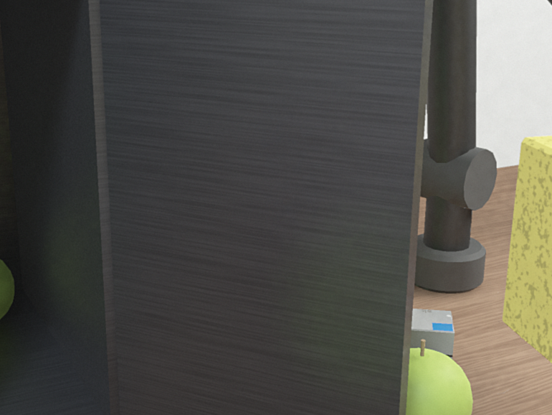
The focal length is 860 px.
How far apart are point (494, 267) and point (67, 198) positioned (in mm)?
434

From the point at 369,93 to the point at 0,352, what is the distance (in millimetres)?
360

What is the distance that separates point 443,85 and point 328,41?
1.040 ft

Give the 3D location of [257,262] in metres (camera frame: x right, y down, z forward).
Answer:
(-0.010, 0.029, 0.457)

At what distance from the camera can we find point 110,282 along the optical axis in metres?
0.503

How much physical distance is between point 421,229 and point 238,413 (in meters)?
0.468

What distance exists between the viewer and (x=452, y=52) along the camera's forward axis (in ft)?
2.263

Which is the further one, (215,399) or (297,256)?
(215,399)

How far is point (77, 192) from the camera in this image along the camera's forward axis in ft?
1.721

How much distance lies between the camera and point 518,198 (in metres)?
0.368

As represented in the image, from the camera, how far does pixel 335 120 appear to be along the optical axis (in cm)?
41.6

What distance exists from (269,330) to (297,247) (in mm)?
53

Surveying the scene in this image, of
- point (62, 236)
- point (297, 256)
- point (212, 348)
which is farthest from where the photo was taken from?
point (62, 236)

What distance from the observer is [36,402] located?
0.556 metres

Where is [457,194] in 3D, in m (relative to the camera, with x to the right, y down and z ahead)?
(0.152, -0.011, 0.725)

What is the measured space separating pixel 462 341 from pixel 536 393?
0.086 m

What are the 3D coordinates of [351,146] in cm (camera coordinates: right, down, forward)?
(3.6, -2.9, 41.7)

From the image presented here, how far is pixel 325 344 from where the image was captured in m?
0.454

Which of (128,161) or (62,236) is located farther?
(62,236)

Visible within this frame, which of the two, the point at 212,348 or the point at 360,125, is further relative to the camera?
the point at 212,348

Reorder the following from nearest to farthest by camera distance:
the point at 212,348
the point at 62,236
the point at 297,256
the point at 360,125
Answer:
1. the point at 360,125
2. the point at 297,256
3. the point at 212,348
4. the point at 62,236

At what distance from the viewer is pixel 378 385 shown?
447 millimetres

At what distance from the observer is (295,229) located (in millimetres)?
442
